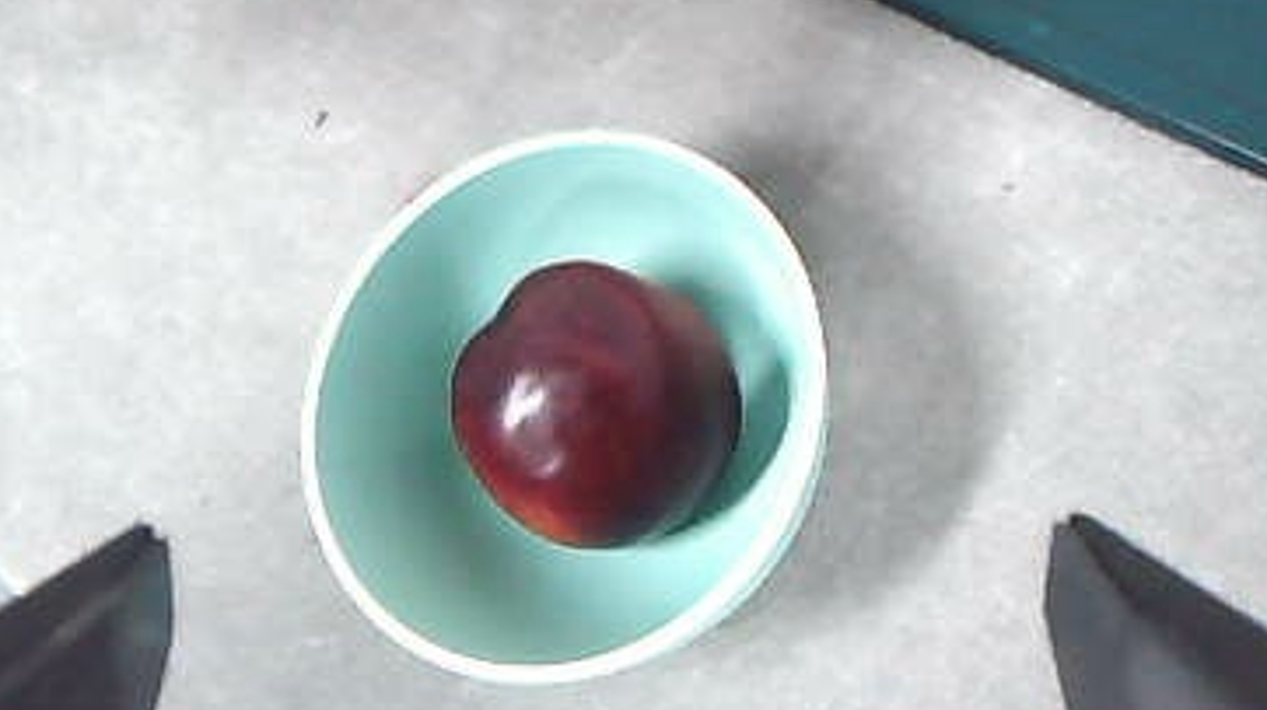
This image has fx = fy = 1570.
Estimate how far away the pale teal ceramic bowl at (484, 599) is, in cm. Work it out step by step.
Physical span ≈ 12.1 cm
Edge pixels: (563, 134), (563, 680)
Apparent span = 680 - 134 = 546 px
Distance from the camera = focal length * physical span / apparent span = 1570 * 12.1 / 546 = 34.8 cm
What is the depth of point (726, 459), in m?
0.351
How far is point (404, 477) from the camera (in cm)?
36.2
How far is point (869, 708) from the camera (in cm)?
34.0
